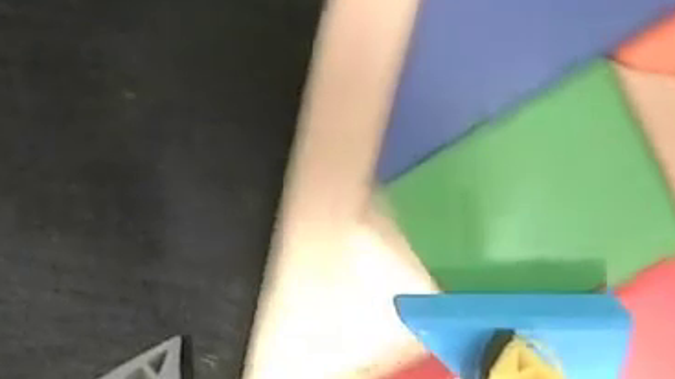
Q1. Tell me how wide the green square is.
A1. 36 millimetres

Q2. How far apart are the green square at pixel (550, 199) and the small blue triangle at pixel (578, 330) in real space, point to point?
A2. 20 millimetres

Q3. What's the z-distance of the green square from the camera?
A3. 125 millimetres

